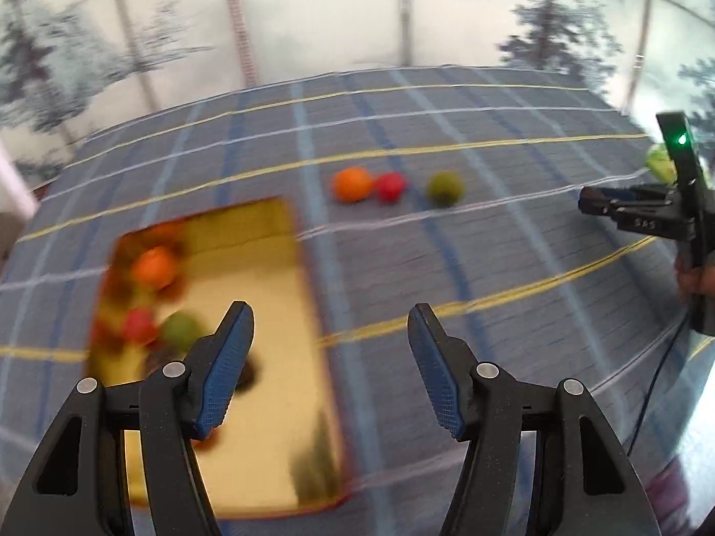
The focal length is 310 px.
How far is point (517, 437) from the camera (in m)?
0.047
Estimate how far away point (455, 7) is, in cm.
74.0
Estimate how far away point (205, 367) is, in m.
0.075
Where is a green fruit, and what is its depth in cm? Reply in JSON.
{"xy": [444, 188], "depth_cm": 29.1}
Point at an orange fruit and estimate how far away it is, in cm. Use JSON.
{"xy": [352, 184], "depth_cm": 30.9}
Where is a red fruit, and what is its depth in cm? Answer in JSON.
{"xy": [389, 186], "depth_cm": 30.5}
